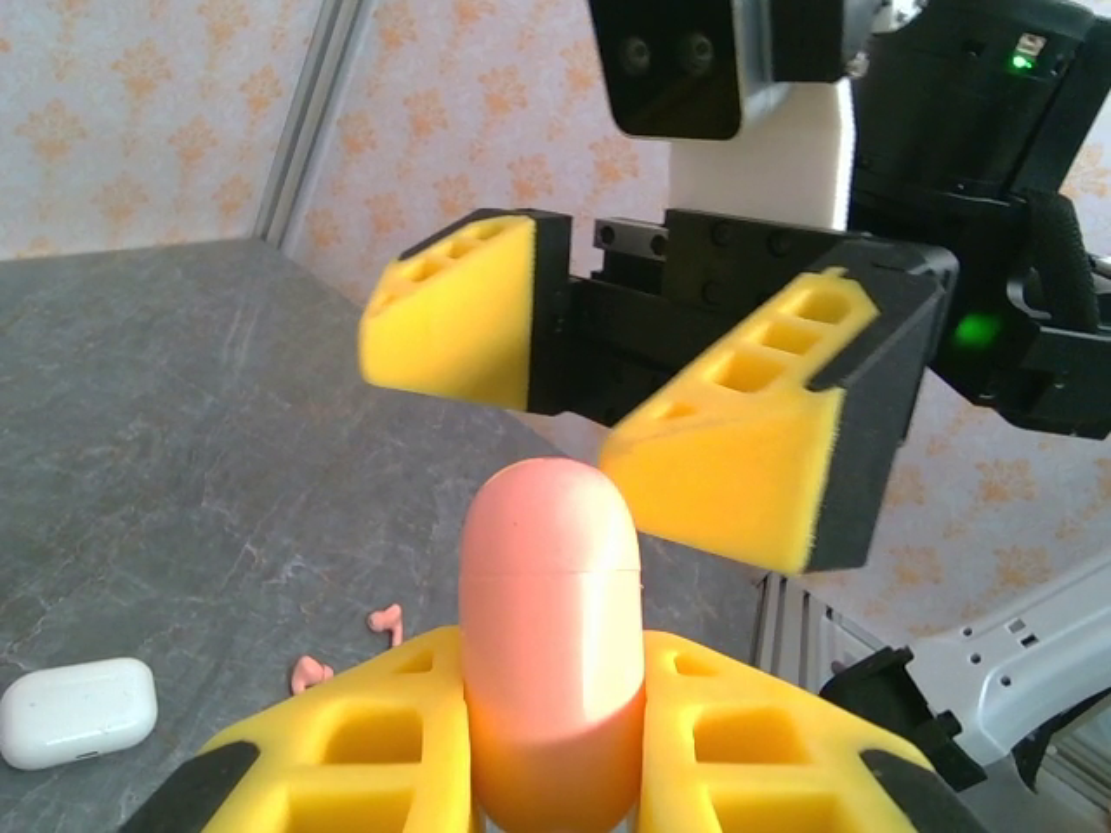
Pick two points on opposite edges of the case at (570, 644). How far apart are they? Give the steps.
Actual size: about 2.0 cm
Opposite edges: (461, 648), (643, 643)
Size in the image = sqrt((643 - 461)^2 + (648 - 643)^2) = 182 px
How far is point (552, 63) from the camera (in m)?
0.69
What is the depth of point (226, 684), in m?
0.37
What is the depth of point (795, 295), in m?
0.13
